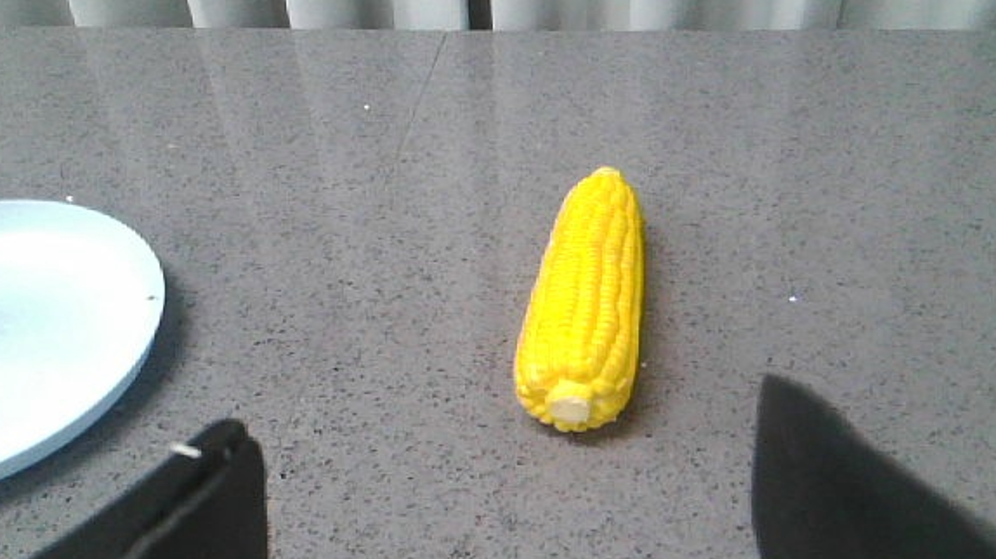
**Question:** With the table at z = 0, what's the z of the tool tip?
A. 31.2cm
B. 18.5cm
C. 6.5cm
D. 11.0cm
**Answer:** B

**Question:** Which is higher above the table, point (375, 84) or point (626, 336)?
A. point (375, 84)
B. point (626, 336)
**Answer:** B

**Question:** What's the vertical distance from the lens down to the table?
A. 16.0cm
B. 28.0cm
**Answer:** B

